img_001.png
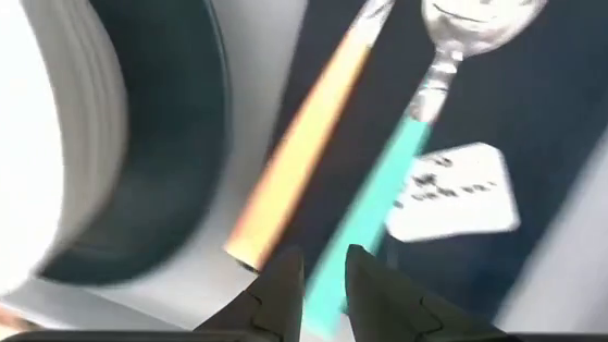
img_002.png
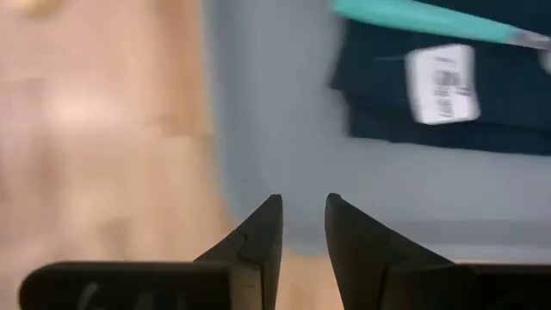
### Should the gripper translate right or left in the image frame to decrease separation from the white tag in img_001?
right

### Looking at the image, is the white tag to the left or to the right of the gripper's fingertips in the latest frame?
right

